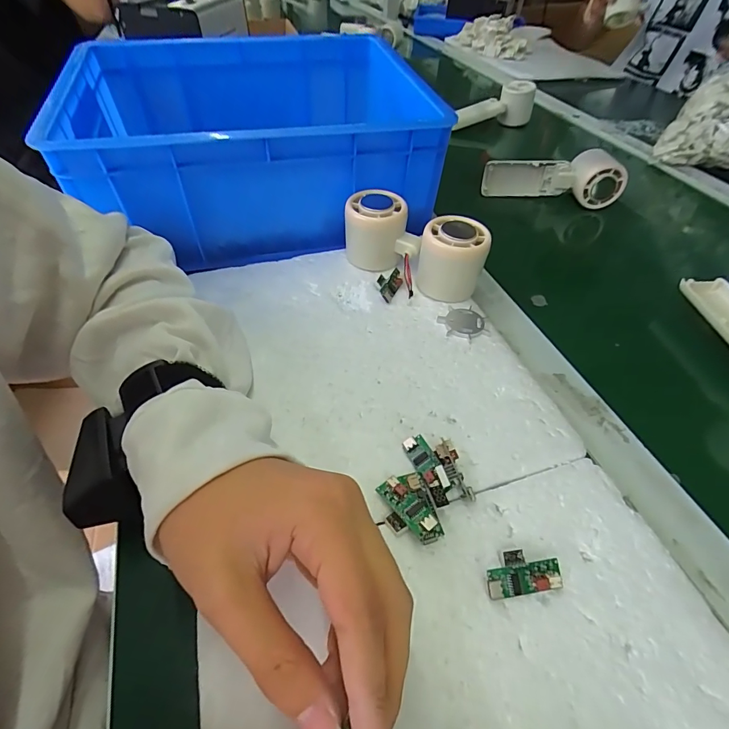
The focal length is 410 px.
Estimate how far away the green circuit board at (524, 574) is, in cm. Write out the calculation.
Edges: (486, 578), (559, 565)
True size ≈ 3.9 cm
Size in pixels = √((559 − 486)² + (578 − 565)²) = 74 px
Distance from the camera = focal length × true size ÷ size in pixels = 410 × 3.9 ÷ 74 = 21.6 cm
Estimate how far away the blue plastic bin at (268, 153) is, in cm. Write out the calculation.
Edges: (27, 133), (454, 123)
True size ≈ 45.4 cm
Size in pixels = √((454 − 27)² + (133 − 123)²) = 427 px
Distance from the camera = focal length × true size ÷ size in pixels = 410 × 45.4 ÷ 427 = 43.6 cm
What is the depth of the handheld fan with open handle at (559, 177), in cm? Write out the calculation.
Edges: (484, 165), (627, 184)
True size ≈ 18.3 cm
Size in pixels = √((627 − 484)² + (184 − 165)²) = 144 px
Distance from the camera = focal length × true size ÷ size in pixels = 410 × 18.3 ÷ 144 = 52.1 cm
